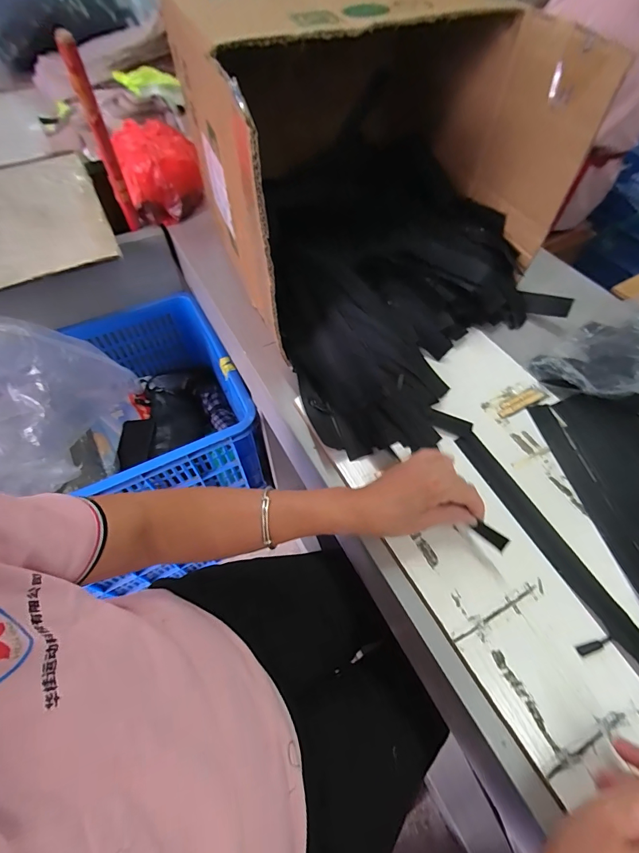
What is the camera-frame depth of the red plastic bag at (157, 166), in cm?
78.9
